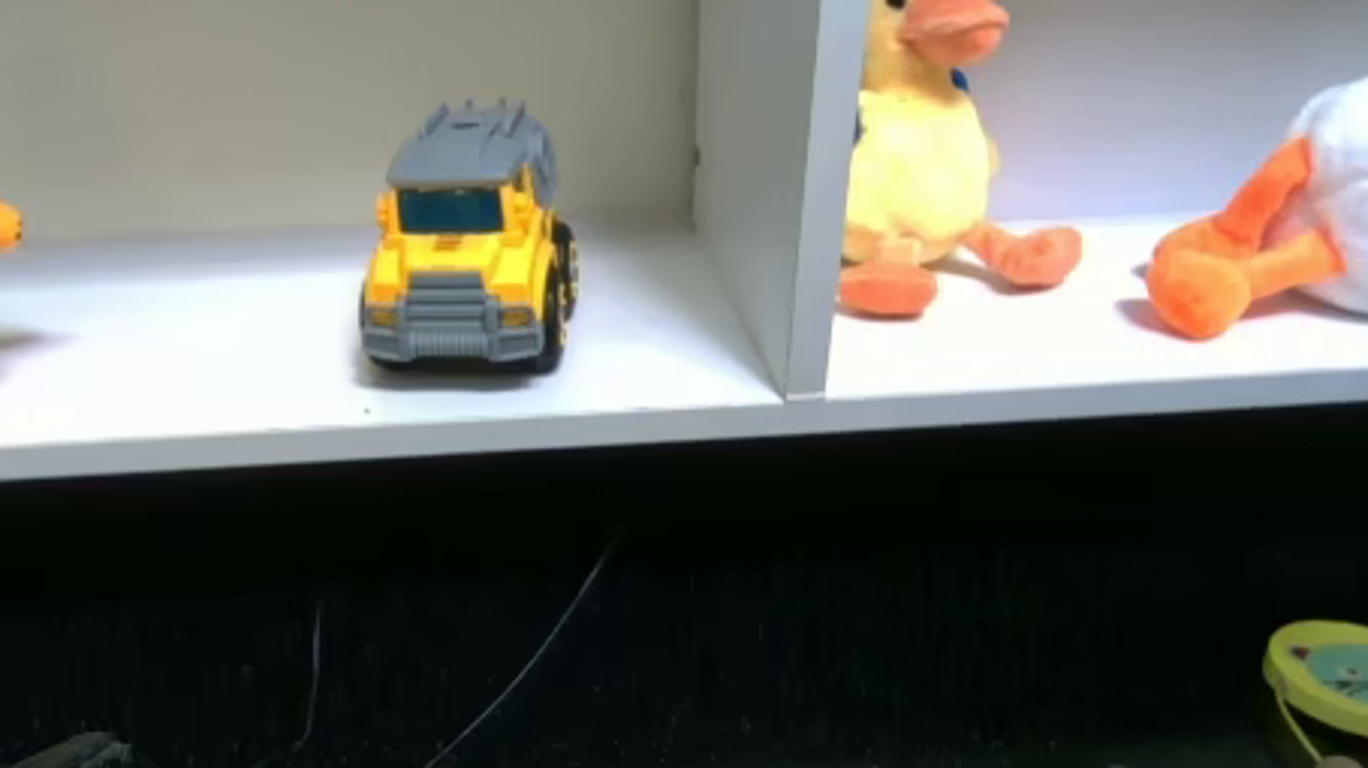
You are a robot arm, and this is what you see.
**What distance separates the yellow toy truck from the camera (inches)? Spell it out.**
eleven inches

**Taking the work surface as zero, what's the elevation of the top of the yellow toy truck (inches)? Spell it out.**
six inches

